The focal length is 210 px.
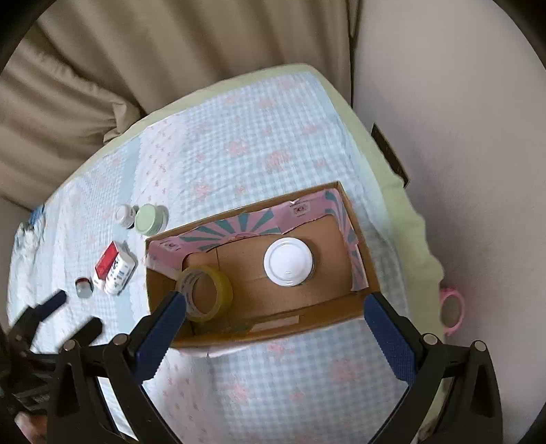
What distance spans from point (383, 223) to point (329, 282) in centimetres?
13.6

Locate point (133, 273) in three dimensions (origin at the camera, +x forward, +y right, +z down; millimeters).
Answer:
(401, -326, 115)

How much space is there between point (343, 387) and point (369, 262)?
0.213m

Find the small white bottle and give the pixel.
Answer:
(125,215)

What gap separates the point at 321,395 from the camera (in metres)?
0.241

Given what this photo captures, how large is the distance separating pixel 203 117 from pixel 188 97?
0.634 ft

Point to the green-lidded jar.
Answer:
(151, 218)

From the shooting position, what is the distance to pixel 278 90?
49.2cm

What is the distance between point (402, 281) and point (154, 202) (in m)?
0.543

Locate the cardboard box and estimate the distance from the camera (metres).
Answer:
[367, 273], 0.223 metres

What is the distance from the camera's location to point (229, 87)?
1.814 ft

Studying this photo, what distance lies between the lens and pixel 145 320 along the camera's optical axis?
7.5 centimetres

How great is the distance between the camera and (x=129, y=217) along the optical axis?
42.4cm

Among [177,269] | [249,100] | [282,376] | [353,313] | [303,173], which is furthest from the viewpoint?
[249,100]

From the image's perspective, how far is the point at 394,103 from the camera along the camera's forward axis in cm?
45.6

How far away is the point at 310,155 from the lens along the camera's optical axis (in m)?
0.400

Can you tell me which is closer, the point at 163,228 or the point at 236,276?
the point at 236,276

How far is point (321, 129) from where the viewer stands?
416mm

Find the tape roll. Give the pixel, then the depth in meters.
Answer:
(208, 294), 0.347 meters

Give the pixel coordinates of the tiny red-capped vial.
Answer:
[84,287]

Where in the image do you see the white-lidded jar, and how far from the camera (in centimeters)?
(288, 261), 28.6 centimeters

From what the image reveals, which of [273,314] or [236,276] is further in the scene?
[236,276]

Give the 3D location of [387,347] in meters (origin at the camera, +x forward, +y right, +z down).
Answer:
(0.073, 0.053, 0.057)
